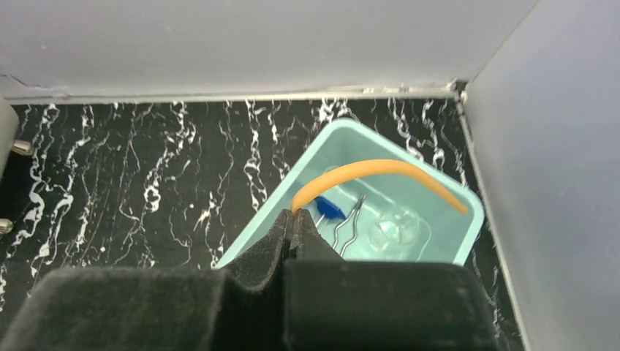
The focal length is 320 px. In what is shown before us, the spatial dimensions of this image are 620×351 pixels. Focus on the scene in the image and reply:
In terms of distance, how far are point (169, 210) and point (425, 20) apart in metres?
0.484

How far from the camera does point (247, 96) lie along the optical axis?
0.572 meters

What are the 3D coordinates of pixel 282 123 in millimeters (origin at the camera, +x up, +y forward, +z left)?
(96, 556, 49)

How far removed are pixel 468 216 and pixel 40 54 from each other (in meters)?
0.647

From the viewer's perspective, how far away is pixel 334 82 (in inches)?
22.99

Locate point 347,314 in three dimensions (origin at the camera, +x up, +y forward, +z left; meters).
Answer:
(-0.013, 0.031, -0.004)

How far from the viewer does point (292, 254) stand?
0.091m

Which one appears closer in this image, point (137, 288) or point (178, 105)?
point (137, 288)

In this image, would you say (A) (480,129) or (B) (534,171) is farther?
(A) (480,129)

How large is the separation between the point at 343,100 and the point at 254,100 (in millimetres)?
162

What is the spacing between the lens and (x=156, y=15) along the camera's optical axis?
17.01 inches

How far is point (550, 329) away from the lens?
1.430 feet

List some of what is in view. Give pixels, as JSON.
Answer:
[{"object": "wire metal clamp", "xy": [355, 213]}, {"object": "tiny clear glass flask", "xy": [394, 227]}, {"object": "amber rubber hose", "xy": [381, 170]}]

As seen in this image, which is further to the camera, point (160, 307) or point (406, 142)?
point (406, 142)

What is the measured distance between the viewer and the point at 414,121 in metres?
0.576

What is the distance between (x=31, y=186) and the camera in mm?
484

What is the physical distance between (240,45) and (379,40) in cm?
22.0

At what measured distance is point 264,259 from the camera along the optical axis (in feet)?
0.281
